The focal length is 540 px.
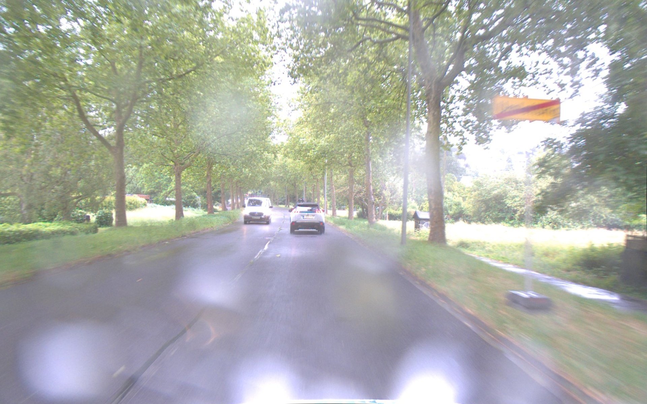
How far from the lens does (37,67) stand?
17.9 meters

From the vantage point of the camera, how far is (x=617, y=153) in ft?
49.3

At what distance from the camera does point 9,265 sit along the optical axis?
10502 millimetres

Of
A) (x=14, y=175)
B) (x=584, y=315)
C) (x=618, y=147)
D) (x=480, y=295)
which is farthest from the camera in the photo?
(x=14, y=175)

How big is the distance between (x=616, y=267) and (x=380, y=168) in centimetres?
2480

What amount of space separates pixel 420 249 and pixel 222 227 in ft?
66.7

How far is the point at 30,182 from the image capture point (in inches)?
1462

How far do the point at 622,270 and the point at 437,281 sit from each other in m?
13.0

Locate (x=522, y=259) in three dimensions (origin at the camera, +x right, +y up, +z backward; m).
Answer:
(9.82, -2.93, -27.55)

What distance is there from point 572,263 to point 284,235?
13.7 m

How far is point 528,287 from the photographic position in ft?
31.2

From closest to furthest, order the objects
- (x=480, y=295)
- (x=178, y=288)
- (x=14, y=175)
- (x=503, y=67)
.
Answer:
1. (x=503, y=67)
2. (x=480, y=295)
3. (x=178, y=288)
4. (x=14, y=175)

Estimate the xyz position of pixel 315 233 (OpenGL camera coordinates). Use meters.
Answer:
(-0.67, -1.71, -27.61)

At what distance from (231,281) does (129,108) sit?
740 inches

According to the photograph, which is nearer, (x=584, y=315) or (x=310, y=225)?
(x=584, y=315)

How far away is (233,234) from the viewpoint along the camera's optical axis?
2649 centimetres

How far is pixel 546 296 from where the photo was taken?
8705 mm

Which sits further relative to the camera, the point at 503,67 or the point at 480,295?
the point at 480,295

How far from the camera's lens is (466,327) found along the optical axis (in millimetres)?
6990

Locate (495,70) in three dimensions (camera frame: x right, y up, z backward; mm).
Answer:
(2399, 1760, -7831)

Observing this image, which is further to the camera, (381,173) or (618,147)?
(381,173)

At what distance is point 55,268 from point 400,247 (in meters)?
9.58

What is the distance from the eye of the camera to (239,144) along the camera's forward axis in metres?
46.6
